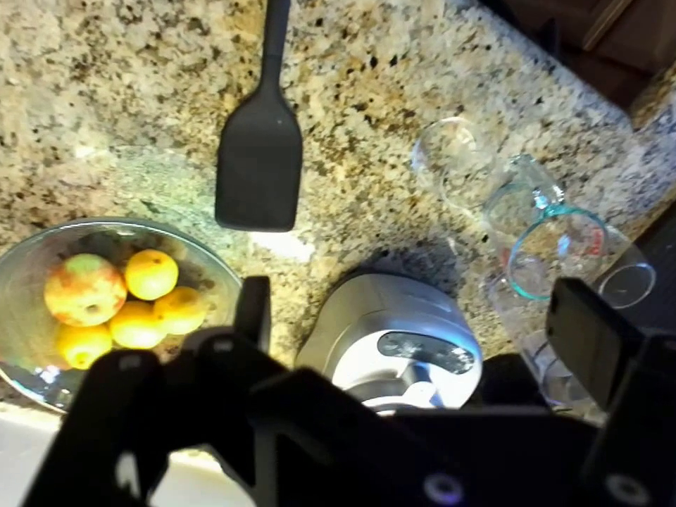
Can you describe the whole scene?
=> A speckled stone countertop is seen from above, with a clear bowl of fruit on the left and a black spatula near the top. A silver appliance sits near the lower middle, and several clear cups or glasses are grouped on the right. Dark gripper parts cover much of the bottom of the view.
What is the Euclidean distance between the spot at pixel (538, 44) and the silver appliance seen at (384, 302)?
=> about 33.8 cm
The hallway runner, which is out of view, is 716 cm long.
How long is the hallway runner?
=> 716 cm
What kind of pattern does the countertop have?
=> Speckled, like granite
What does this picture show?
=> It shows a speckled kitchen counter from above, with a bowl of fruit, a black spatula, a silver appliance and some clear glassware, and dark gripper parts in the foreground.
